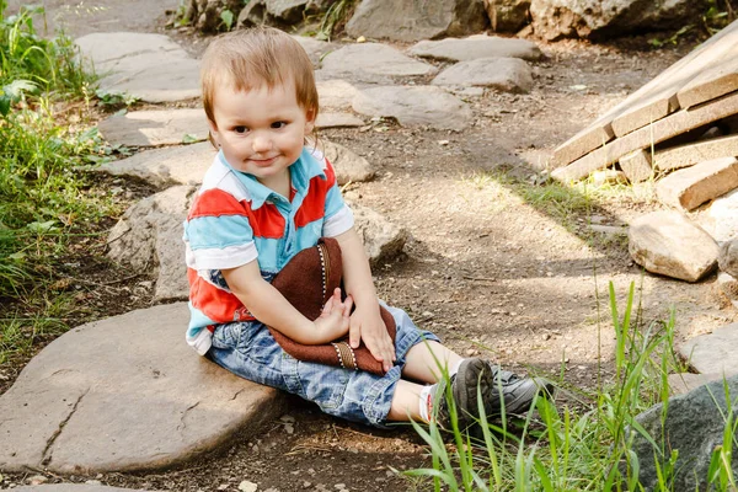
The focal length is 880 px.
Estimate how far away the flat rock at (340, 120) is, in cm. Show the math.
Edges: (315, 123), (364, 121)
Physical size ≈ 27.5 cm
Apparent size = sqrt((364 - 315)^2 + (123 - 121)^2) = 49 px
Depth = focal length * physical size / apparent size = 880 * 27.5 / 49 = 493.9 cm
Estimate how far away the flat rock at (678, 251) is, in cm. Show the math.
Edges: (628, 247), (719, 247)
Physical size ≈ 32.9 cm
Apparent size = 719 - 628 = 91 px
Depth = focal length * physical size / apparent size = 880 * 32.9 / 91 = 318.2 cm
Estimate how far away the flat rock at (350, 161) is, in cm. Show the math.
Edges: (317, 139), (375, 176)
Physical size ≈ 32.7 cm
Apparent size = sqrt((375 - 317)^2 + (176 - 139)^2) = 69 px
Depth = focal length * physical size / apparent size = 880 * 32.7 / 69 = 417.0 cm
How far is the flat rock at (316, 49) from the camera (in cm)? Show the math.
Edges: (295, 35), (318, 68)
Physical size ≈ 30.0 cm
Apparent size = sqrt((318 - 295)^2 + (68 - 35)^2) = 40 px
Depth = focal length * physical size / apparent size = 880 * 30.0 / 40 = 660.0 cm
